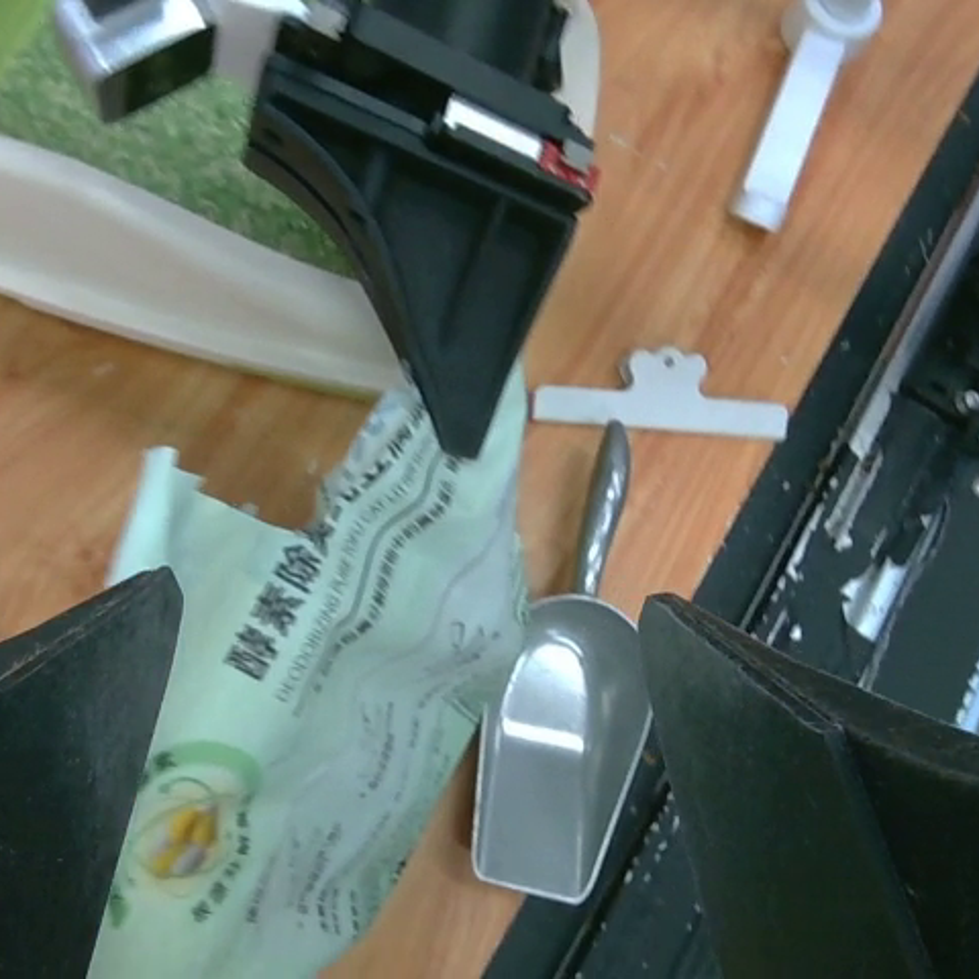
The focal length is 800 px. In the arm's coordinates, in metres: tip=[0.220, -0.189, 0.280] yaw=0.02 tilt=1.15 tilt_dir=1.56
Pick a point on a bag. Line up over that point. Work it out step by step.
Bag: pixel (339, 676)
Spot straight below the gripper: (386, 647)
Error right in the image ≈ -0.014 m
Error up in the image ≈ -0.009 m
Image right, in the arm's axes = (cos(yaw), sin(yaw)) = (cos(0.02), sin(0.02)) = (1.000, 0.020)
Image up, in the arm's axes = (-sin(yaw), cos(yaw)) = (-0.020, 1.000)
Move = error right · image right + error up · image up = -0.014 · (1.000, 0.020) + (-0.009) · (-0.020, 1.000) = (-0.014, -0.009) m
Goal = tip + move = (0.220, -0.189) + (-0.014, -0.009) = (0.206, -0.198) m
Distance to move = √((-0.014)² + (-0.009)²) = 0.017 m
Lined up to begin with (within 0.02 m)? 0.017 < 0.02, so yes
